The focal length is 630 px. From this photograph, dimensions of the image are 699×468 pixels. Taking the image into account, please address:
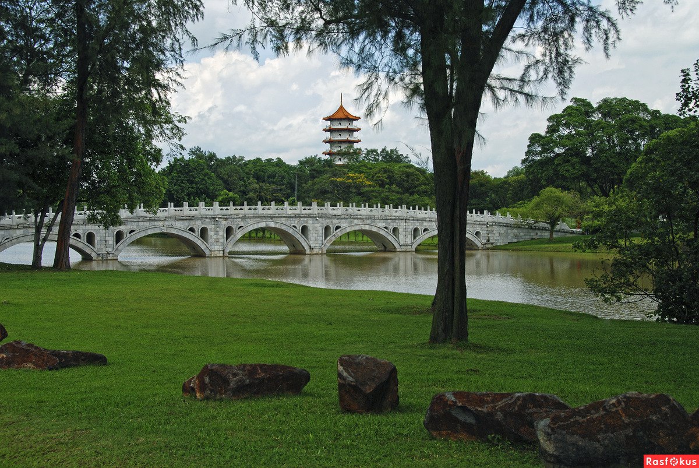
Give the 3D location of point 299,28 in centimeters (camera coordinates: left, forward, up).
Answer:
(74, 927, 300)

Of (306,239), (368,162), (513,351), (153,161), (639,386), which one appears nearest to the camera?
(639,386)

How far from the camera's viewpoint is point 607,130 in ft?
155

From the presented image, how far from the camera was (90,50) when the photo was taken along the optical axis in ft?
55.5

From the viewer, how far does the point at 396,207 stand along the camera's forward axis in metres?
55.6

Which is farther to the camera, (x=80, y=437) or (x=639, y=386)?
(x=639, y=386)

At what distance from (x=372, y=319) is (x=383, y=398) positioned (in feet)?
19.5

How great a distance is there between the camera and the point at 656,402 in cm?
335

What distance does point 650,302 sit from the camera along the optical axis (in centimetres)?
1697

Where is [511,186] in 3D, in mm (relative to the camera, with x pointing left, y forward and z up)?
(-15899, 62000, 4624)

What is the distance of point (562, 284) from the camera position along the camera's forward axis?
74.3ft

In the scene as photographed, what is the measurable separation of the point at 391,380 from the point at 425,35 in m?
4.87

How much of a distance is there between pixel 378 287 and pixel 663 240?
1127cm

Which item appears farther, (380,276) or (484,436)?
(380,276)

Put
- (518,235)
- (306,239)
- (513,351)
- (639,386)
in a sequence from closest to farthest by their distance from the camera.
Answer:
(639,386) → (513,351) → (306,239) → (518,235)

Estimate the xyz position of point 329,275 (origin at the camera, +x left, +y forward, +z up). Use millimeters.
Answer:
(878, 27641, -1807)

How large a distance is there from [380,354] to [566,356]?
2.05 m

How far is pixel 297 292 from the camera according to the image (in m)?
15.6

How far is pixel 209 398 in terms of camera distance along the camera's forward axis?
490cm

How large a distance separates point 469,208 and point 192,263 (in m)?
35.1

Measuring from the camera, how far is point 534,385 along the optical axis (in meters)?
5.46

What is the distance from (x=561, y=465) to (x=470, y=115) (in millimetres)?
5198

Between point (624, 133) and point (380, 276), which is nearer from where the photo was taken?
point (380, 276)
